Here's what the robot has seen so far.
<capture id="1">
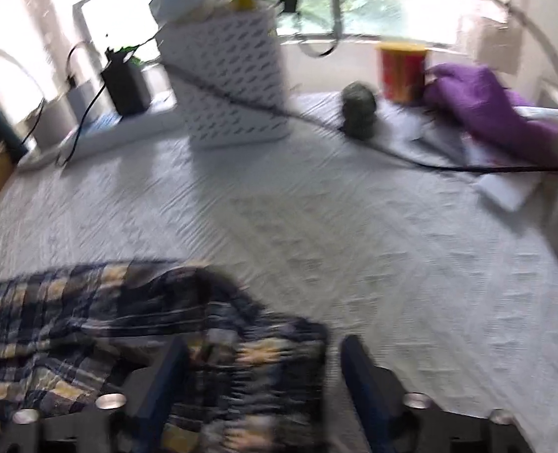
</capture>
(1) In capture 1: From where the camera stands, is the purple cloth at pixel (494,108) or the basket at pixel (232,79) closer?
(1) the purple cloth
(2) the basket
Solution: 1
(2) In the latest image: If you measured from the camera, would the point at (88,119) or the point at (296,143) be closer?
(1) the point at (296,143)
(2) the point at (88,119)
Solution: 1
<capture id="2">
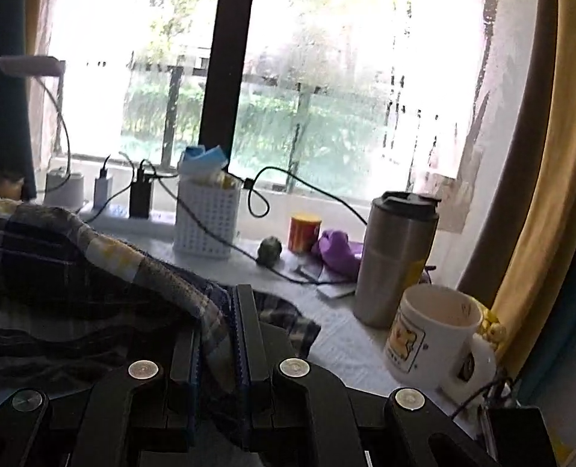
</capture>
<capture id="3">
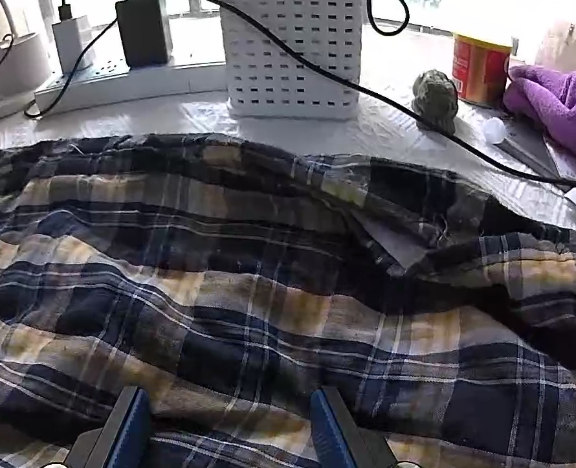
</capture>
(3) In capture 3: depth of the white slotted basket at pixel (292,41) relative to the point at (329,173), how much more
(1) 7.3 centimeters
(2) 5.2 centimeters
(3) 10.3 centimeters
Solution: 3
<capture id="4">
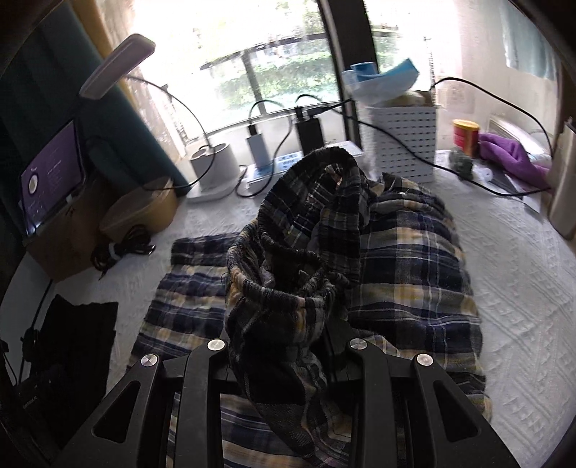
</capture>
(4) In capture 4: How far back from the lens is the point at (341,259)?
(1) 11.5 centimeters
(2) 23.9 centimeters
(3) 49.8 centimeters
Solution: 1
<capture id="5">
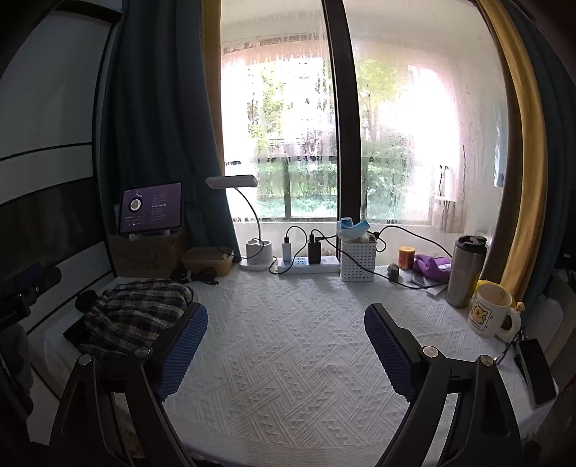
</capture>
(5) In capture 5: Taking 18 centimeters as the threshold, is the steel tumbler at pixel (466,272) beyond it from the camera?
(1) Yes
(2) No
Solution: 1
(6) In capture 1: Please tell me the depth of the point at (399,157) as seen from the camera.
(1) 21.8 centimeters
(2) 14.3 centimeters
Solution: 1
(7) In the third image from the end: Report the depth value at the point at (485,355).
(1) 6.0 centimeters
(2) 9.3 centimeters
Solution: 2
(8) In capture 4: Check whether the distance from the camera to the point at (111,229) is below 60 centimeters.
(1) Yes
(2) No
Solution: 1
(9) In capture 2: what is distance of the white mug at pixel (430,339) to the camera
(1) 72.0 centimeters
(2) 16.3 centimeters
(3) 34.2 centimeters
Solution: 3
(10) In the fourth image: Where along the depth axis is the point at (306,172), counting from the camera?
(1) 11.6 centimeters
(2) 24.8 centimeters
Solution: 1
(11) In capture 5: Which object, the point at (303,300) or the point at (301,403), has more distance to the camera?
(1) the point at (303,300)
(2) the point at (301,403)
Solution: 1
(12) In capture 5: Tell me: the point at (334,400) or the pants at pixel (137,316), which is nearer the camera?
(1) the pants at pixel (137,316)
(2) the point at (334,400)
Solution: 2
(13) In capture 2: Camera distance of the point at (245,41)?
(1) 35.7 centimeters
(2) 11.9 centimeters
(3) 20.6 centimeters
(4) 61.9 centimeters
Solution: 4
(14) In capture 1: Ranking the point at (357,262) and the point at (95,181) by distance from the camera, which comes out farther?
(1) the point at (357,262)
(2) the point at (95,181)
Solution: 2
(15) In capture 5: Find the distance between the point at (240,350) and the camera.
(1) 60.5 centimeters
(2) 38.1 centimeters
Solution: 2
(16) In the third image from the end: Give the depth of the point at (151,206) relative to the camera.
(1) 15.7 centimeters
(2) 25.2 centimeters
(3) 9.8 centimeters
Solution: 1
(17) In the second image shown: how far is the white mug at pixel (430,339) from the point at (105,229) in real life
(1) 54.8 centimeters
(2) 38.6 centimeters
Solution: 1
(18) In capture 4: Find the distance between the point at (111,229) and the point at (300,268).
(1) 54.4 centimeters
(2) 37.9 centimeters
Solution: 2
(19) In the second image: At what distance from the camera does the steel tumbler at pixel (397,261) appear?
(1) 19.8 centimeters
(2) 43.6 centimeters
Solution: 2
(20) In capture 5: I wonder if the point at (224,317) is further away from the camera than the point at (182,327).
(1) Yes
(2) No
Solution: 1
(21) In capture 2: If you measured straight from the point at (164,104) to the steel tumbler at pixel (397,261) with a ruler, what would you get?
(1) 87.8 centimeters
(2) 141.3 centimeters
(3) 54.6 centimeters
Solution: 3
